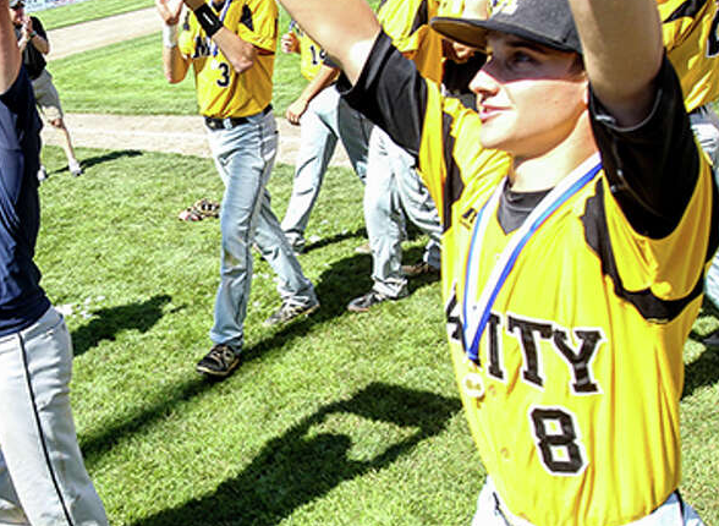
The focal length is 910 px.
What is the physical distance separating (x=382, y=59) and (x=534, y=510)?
1.13 metres

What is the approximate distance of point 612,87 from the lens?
60.3 inches

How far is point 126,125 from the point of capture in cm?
1574

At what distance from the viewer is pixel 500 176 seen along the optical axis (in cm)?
224

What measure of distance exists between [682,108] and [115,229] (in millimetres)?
8893

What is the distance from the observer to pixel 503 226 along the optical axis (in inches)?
82.1

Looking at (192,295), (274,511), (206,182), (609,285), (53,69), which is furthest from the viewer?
(53,69)

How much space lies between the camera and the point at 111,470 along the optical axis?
518cm

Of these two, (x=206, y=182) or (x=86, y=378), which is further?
(x=206, y=182)

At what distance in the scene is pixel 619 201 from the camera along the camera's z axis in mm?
1760

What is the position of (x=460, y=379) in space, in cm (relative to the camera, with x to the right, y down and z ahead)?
(25, 29, 228)

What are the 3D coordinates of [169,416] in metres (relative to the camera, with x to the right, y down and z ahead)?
(-1.20, 0.97, 5.69)

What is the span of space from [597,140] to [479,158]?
67cm

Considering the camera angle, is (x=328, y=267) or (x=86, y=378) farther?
(x=328, y=267)

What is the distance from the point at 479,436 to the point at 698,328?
13.2 ft

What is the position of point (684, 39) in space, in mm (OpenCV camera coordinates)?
(1653, -1143, 4808)

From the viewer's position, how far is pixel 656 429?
6.74 feet

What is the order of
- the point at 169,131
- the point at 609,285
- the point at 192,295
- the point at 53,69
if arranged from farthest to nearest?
the point at 53,69
the point at 169,131
the point at 192,295
the point at 609,285

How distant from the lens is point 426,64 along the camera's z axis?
360 centimetres

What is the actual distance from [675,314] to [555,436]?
370mm

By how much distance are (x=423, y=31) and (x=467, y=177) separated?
2.34 meters

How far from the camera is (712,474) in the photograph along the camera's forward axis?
443cm

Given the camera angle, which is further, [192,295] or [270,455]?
[192,295]
